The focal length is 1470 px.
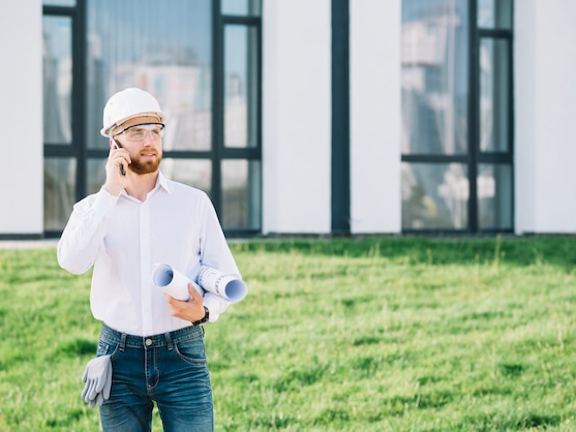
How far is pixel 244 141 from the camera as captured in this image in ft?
64.6

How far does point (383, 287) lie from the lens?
13417 mm

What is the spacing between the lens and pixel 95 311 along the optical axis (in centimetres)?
546

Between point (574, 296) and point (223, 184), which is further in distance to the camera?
point (223, 184)

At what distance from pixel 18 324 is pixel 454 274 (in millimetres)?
4501

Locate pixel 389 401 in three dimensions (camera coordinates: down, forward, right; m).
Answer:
(1.20, 9.56, 0.66)

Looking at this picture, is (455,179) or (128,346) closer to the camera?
(128,346)

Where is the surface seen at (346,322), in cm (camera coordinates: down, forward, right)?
(86, 1183, 47)

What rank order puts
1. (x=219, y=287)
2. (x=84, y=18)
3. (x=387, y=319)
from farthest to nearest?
(x=84, y=18)
(x=387, y=319)
(x=219, y=287)

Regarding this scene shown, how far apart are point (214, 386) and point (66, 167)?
360 inches

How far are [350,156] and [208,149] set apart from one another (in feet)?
6.18

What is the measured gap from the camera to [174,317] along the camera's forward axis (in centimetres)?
534

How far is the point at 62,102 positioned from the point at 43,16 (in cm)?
112

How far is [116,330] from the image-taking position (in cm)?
535

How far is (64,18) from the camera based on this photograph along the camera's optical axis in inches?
742

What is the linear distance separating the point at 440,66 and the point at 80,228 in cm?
1611

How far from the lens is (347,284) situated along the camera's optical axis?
13.6m

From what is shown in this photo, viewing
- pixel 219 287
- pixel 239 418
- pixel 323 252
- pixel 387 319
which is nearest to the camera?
pixel 219 287

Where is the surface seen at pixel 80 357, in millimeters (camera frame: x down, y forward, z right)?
(1052, 10978, -1549)

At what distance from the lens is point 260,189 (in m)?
19.7

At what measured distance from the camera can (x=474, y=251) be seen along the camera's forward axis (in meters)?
16.2

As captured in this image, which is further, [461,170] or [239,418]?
[461,170]

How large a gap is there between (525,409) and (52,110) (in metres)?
10.9
